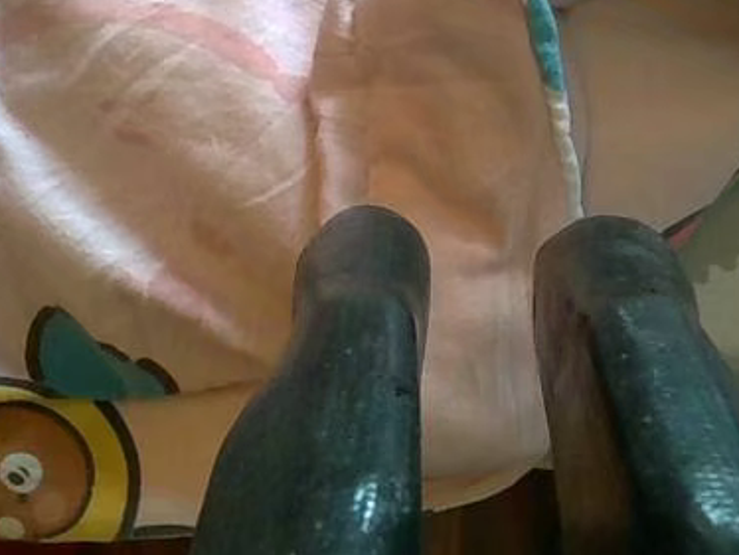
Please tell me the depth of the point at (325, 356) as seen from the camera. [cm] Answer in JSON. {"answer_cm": 6.9}
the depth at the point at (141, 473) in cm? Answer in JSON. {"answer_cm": 27.3}
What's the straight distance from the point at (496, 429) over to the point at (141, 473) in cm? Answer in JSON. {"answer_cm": 12.4}
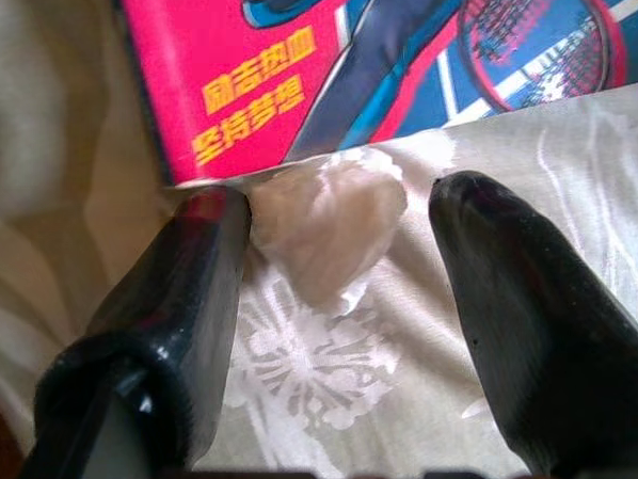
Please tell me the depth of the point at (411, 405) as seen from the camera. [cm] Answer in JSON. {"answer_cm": 13.6}
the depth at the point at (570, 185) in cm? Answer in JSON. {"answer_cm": 13.0}
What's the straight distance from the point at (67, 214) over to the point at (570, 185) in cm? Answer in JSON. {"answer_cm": 13.9}
